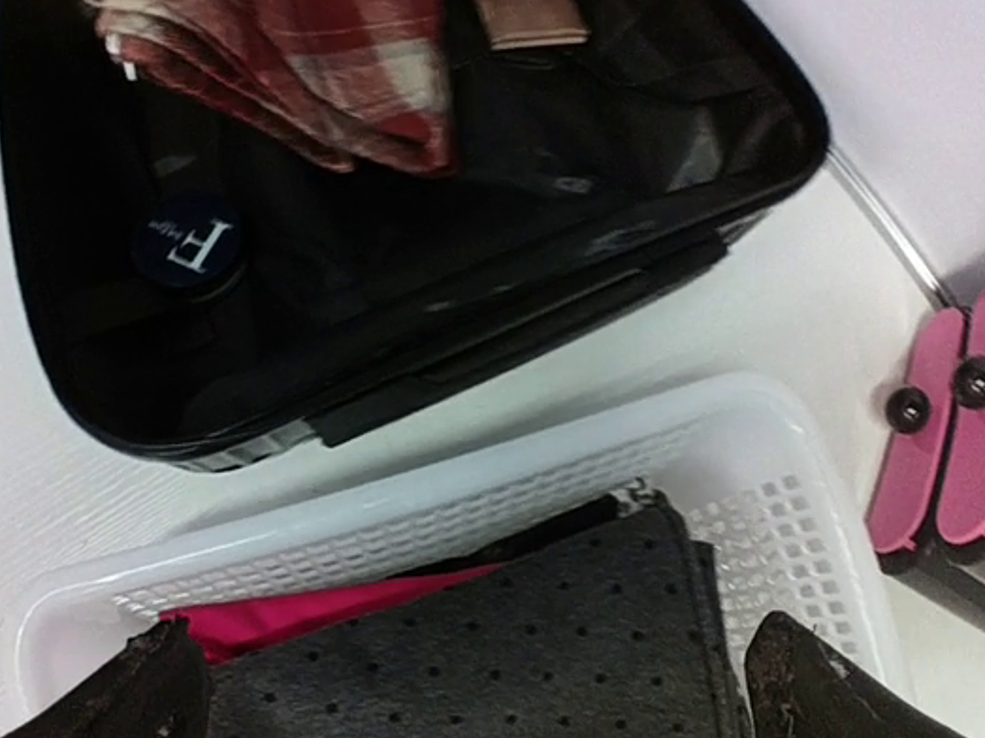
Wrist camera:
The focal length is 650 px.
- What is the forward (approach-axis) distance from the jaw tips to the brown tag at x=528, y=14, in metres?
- about 0.419 metres
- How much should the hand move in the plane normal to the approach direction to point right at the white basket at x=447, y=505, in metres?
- 0.009 metres to the left, 0.072 metres down
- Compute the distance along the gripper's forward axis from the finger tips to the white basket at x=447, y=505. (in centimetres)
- about 12.1 centimetres
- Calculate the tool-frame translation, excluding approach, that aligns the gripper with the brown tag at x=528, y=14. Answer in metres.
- 0.041 metres to the right, 0.107 metres up
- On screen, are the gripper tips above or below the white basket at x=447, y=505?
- below
